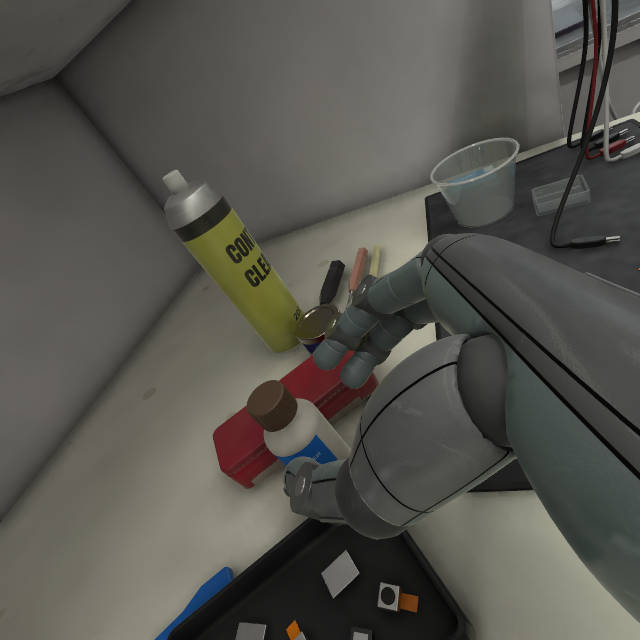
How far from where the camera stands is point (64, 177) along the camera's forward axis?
50.9 cm

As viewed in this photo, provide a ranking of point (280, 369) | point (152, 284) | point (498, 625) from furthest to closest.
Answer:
point (152, 284), point (280, 369), point (498, 625)

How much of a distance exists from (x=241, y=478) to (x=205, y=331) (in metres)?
0.267

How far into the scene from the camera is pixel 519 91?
0.395 meters

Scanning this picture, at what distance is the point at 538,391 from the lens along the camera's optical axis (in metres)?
0.068

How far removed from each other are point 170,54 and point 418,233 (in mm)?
379

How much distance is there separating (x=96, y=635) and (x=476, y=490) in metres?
0.263

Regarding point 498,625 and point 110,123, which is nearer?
point 498,625

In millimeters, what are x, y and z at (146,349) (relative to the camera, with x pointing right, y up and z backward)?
(-252, -43, -538)

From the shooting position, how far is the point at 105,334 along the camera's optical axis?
0.522 m

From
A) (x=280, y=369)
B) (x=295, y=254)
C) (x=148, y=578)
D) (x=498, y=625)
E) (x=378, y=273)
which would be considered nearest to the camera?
(x=498, y=625)

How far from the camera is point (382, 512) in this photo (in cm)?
10.3

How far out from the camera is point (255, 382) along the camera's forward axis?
359mm

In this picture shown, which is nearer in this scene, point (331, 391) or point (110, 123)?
point (331, 391)

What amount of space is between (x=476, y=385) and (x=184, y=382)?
1.291 feet

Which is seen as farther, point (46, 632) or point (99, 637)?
point (46, 632)

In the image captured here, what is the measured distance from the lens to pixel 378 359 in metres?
0.219

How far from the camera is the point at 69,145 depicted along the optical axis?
522 millimetres

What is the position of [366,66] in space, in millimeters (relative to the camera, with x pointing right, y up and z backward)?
(52, 284, -415)

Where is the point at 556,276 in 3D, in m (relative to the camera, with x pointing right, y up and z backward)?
(0.054, 0.010, -0.085)

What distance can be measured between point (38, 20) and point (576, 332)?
487mm

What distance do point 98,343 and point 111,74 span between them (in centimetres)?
36.3

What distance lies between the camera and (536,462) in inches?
2.60
